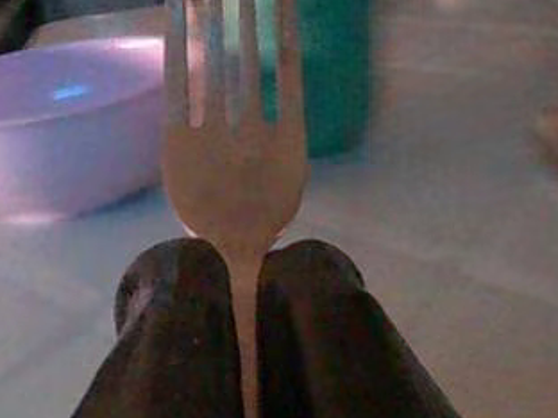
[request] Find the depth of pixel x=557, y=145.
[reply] ~32.2 cm.
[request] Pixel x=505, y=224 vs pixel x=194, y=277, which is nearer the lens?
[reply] Pixel x=194, y=277.
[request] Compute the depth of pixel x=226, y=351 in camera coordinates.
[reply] ~7.1 cm.
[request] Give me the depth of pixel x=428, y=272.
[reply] ~27.6 cm.
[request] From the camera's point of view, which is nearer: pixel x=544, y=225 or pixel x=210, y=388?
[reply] Pixel x=210, y=388.
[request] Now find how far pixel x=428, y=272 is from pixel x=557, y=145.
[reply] ~9.0 cm.
